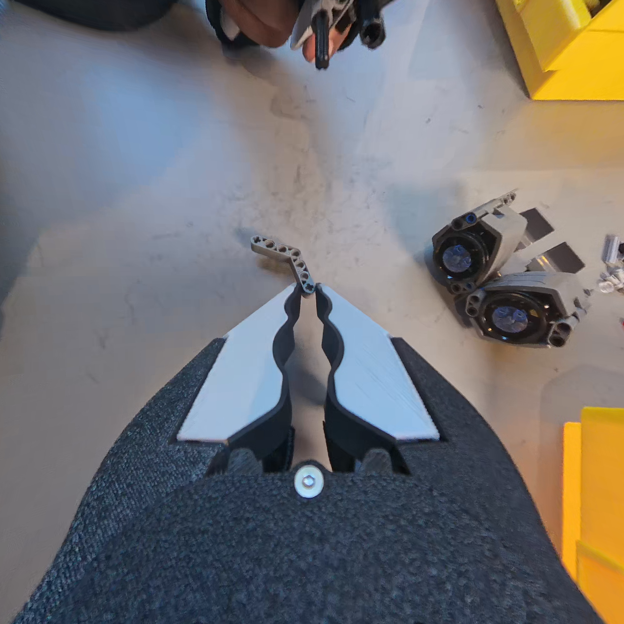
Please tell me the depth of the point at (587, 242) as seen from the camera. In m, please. approximately 0.196 meters
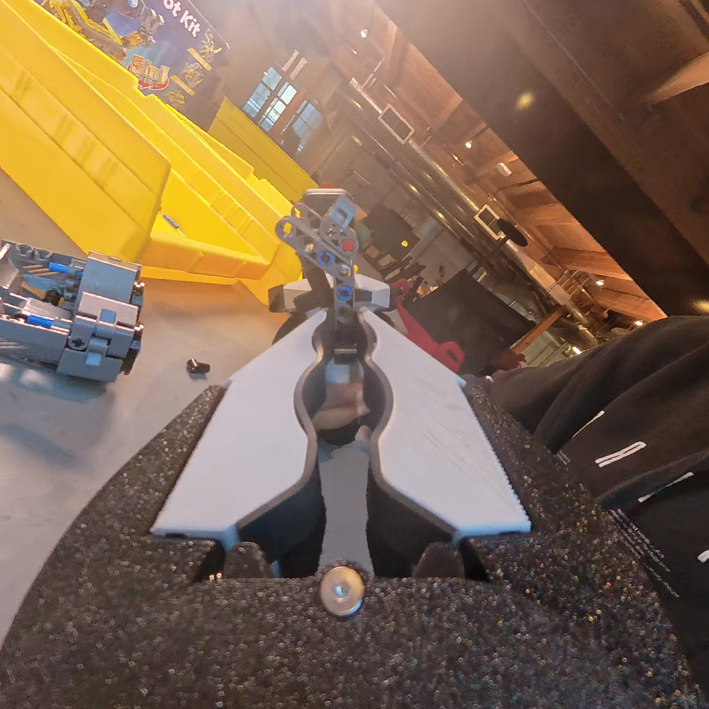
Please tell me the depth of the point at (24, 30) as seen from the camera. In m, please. approximately 0.260 meters
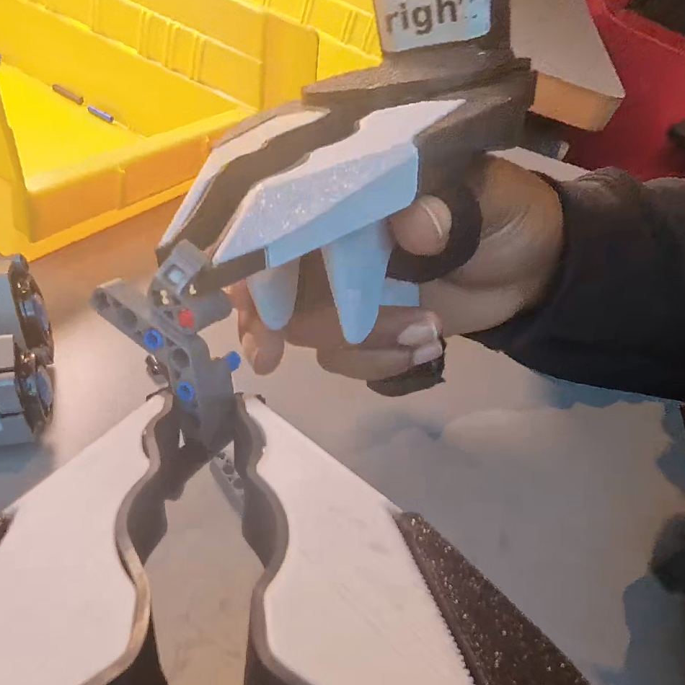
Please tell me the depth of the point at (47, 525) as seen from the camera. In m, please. approximately 0.080 meters
